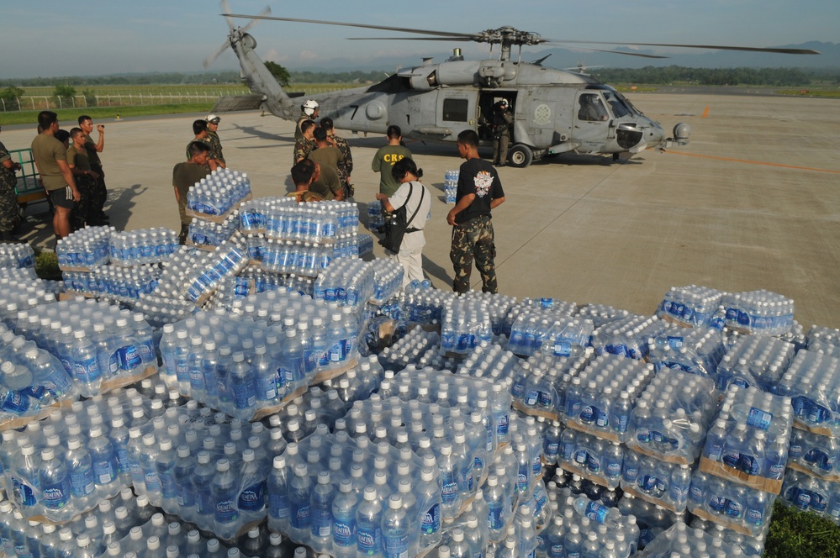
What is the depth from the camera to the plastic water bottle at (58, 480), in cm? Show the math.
Edges: (48, 447), (60, 521)
Physical span across the view ≈ 40.6 cm
Span in pixels = √((60 − 48)² + (521 − 447)²) = 75 px
Focal length ≈ 540 px
Depth = focal length × physical span / span in pixels = 540 × 40.6 / 75 = 292.3 cm
